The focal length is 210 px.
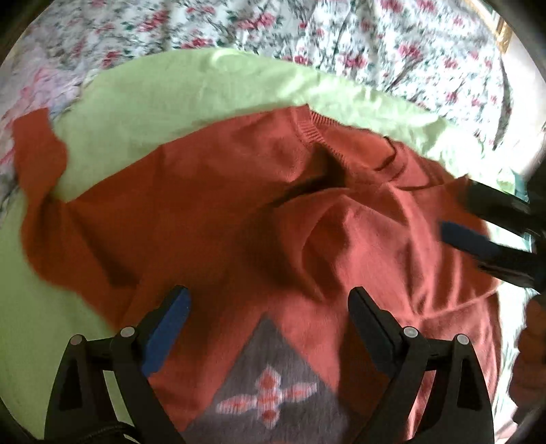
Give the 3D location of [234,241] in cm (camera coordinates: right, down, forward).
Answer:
(-2.3, 1.0, 13.3)

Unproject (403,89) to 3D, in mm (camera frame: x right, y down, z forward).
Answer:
(251, -258, 272)

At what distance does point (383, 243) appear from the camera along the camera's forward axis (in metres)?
0.169

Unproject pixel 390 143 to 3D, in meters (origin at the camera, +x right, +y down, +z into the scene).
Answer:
(0.164, -0.113, 0.238)

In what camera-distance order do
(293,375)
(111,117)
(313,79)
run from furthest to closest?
(313,79) → (111,117) → (293,375)

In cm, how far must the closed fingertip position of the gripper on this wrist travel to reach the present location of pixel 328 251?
4.9

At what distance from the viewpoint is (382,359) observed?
6.1cm

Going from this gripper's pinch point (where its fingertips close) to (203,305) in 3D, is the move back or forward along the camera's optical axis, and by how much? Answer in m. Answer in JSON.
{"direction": "back", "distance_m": 0.021}

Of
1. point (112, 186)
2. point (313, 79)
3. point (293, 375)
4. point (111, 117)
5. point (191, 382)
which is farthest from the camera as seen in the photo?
point (313, 79)

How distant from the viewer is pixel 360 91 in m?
0.271

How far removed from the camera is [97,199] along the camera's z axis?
0.150 metres

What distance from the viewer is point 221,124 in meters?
0.198

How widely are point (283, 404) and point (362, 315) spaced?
9.1 cm

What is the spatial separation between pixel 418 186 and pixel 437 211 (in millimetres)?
45

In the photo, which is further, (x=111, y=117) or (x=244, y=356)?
(x=111, y=117)

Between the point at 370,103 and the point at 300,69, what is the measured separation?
0.412 feet

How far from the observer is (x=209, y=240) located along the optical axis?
5.20 inches

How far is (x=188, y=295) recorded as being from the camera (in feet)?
0.334

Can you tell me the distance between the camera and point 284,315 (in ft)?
0.392

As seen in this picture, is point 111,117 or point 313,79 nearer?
point 111,117

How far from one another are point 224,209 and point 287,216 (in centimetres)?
4.5

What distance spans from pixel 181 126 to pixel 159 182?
3.21 inches

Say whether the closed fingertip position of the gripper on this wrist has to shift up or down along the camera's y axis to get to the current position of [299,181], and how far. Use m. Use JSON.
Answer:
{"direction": "up", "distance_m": 0.073}

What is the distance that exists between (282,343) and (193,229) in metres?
0.094

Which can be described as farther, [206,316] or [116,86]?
[116,86]

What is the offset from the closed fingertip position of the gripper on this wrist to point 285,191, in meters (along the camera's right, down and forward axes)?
(0.012, -0.063, 0.034)

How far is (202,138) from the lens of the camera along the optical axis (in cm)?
18.5
